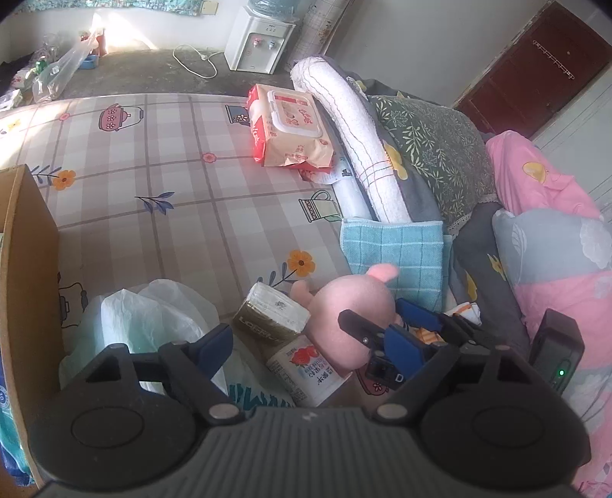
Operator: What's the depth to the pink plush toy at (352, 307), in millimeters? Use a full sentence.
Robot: The pink plush toy at (352, 307) lies at roughly 261 millimeters from the camera.
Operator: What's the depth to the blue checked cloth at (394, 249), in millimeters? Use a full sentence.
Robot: The blue checked cloth at (394, 249) lies at roughly 357 millimeters from the camera.
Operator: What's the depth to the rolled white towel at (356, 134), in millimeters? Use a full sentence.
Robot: The rolled white towel at (356, 134) lies at roughly 396 millimeters from the camera.
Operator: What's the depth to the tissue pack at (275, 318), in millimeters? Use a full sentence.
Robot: The tissue pack at (275, 318) lies at roughly 232 millimeters from the camera.
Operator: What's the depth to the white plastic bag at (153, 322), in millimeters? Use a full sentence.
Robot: The white plastic bag at (153, 322) lies at roughly 165 millimeters from the camera.
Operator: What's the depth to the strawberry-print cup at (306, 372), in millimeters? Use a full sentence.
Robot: The strawberry-print cup at (306, 372) lies at roughly 242 millimeters from the camera.
